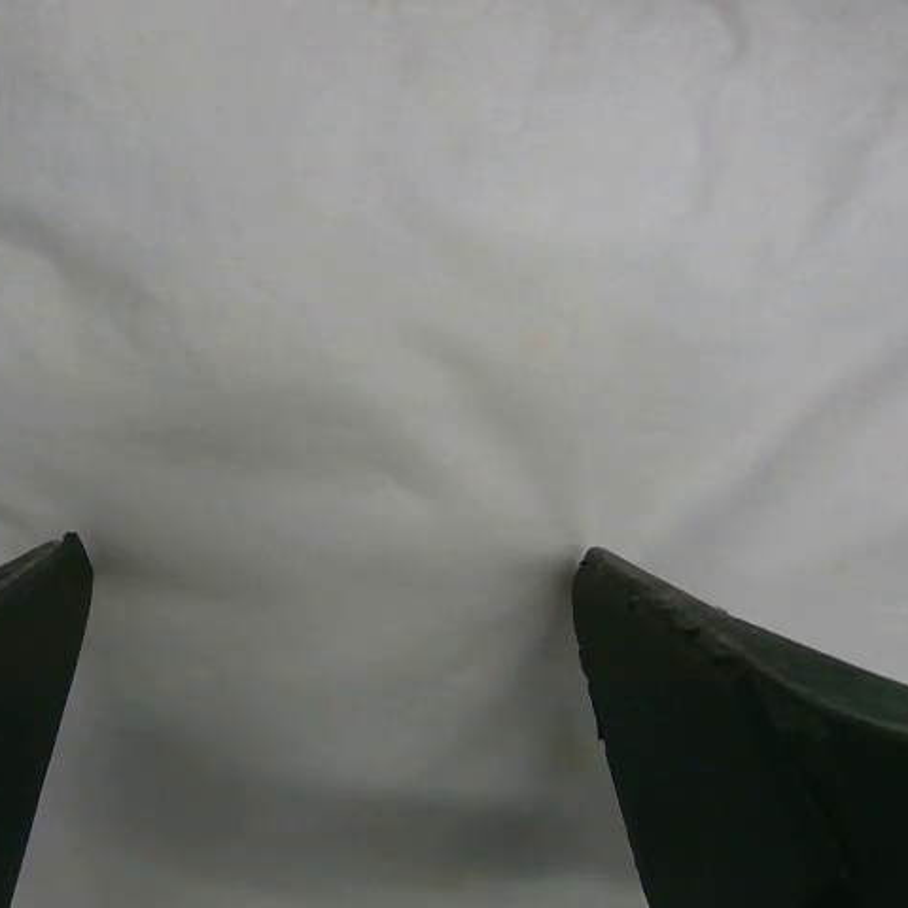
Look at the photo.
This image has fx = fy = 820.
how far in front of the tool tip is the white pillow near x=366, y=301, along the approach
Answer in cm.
The white pillow near x=366, y=301 is 4.4 centimetres ahead.
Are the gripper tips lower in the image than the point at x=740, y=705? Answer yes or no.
No.
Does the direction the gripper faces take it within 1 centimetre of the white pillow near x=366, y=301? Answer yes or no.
No
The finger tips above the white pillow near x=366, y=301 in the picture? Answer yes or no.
No.
